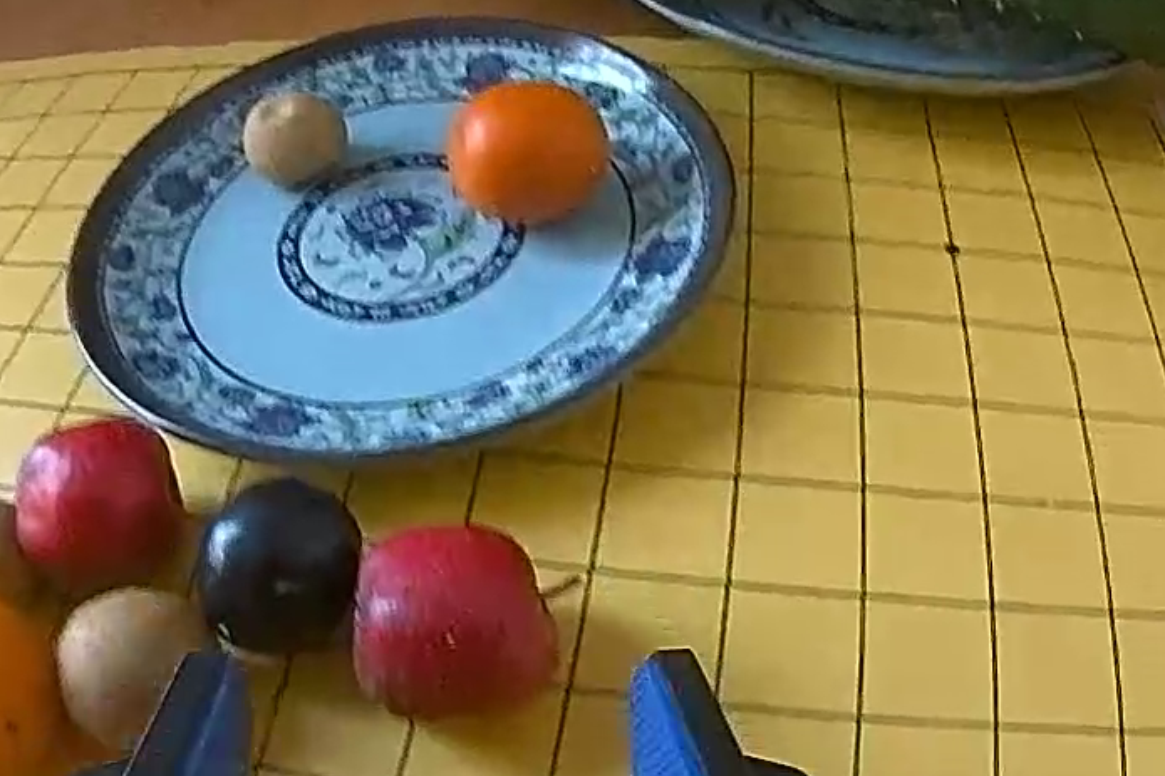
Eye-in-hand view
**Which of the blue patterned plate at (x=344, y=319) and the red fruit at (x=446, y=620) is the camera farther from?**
blue patterned plate

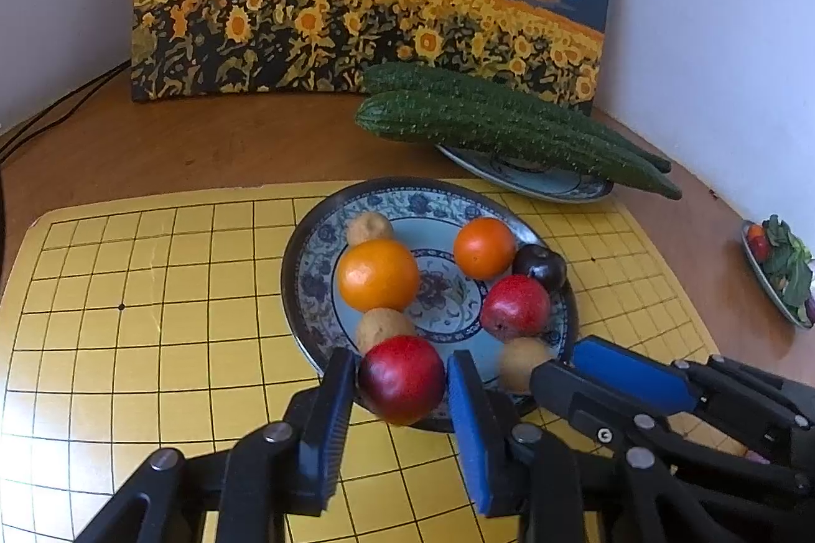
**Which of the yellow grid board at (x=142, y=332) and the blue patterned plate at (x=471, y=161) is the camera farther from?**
blue patterned plate

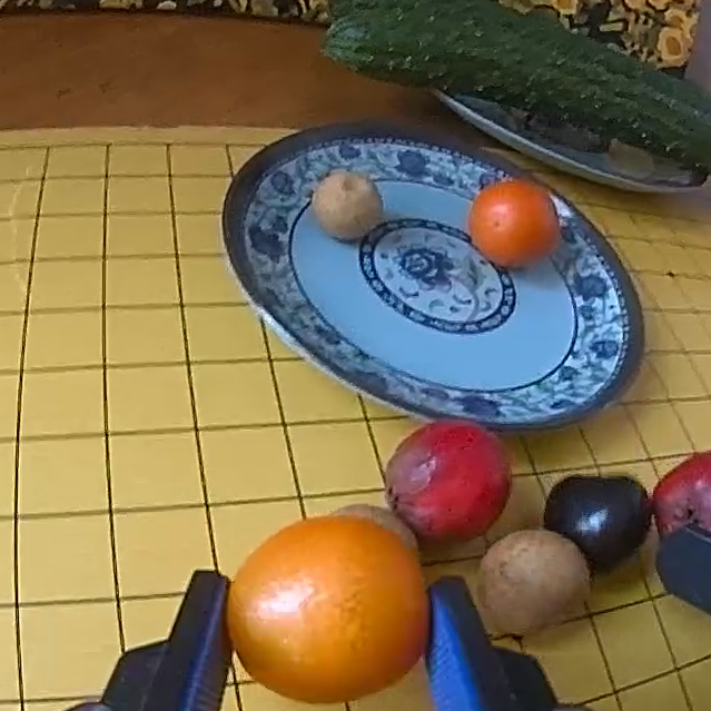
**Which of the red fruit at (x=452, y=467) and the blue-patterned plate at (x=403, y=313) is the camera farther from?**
blue-patterned plate

